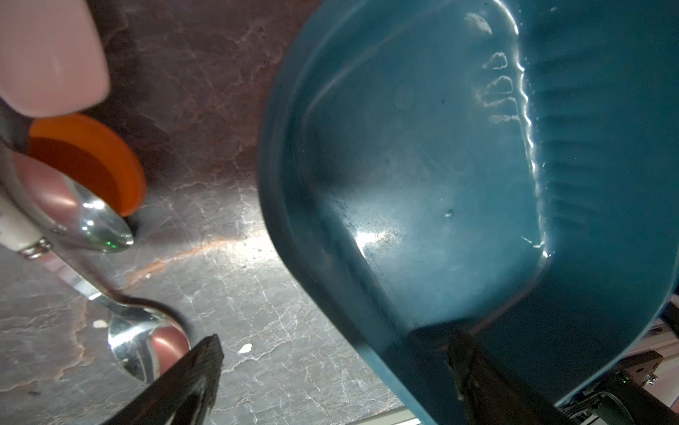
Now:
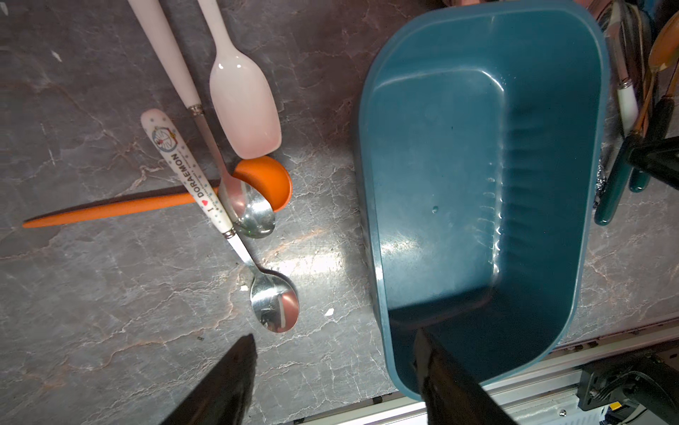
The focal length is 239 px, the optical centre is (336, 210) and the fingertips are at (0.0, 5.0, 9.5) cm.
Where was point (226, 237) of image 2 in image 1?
[27, 257]
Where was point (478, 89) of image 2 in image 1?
[479, 22]
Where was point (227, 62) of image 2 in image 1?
out of view
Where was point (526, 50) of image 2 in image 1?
out of view
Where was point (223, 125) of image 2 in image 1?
out of view
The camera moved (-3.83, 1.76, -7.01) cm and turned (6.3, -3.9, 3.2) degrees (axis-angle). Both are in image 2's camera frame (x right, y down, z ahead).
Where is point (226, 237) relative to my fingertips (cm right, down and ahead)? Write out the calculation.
In image 1: (27, 257)
Lens distortion: small
With the camera's turn undone = (27, 257) rotated by (-6.3, 3.9, -3.2) degrees = (62, 296)
Shift in x = 62 - 226 = -164 px
Pixels from centre = 62 - 336 = -274 px
Depth = (focal length × move right - pixels from centre × move ahead) / shift = (239 × (-3.83) - (-274) × (-7.01)) / (-164) = (-915.37 - 1920.74) / (-164) = -2836.11 / (-164) = 17.3 cm
Right of the camera ≈ -8.0 cm
Down from the camera ≈ 1.8 cm
From the fingertips = (right, down, depth) - fingertips = (-8.0, 1.8, 17.3) - (0.0, 5.0, 9.5) = (-8.0, -3.2, 7.8) cm
Is that point where the fingertips would close? no
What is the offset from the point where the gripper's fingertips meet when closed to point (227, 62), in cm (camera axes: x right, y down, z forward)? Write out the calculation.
In image 1: out of view, so can't triangulate
Estimated depth ≈ 15.2 cm
Right of the camera ≈ -7.0 cm
Down from the camera ≈ -8.8 cm
From the fingertips = (right, down, depth) - fingertips = (-7.0, -8.8, 15.2) - (0.0, 5.0, 9.5) = (-7.0, -13.8, 5.7) cm
Is that point where the fingertips would close? no
